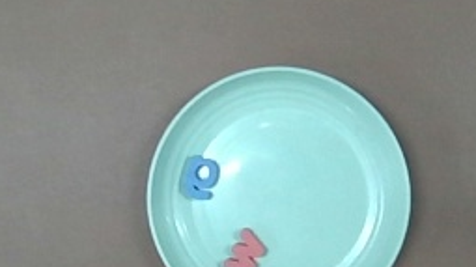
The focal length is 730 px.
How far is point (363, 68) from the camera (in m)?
0.566
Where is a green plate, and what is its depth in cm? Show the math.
Location: (277, 185)
Edge pixels: (148, 198), (409, 198)
Size in pixels = 409 - 148 = 261 px
Physical size ≈ 19.9 cm
Depth = focal length × physical size / size in pixels = 730 × 19.9 / 261 = 55.7 cm
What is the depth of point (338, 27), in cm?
56.6
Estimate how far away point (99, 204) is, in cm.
58.3
